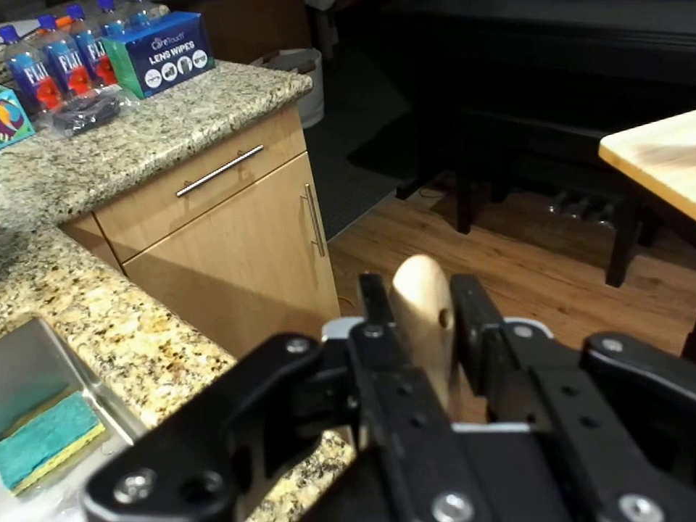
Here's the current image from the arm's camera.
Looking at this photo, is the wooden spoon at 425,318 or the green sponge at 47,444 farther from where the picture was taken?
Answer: The green sponge lies farther out.
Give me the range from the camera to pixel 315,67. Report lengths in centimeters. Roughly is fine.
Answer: Looks like 261 cm.
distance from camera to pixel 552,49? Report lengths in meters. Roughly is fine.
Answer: Roughly 1.43 m.
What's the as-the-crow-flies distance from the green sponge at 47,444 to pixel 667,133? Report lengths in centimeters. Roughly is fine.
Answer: Best guess: 82 cm.
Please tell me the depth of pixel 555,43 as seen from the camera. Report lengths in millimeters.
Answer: Somewhere near 1411 mm.
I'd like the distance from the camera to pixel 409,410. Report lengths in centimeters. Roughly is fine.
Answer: That's 9 cm.
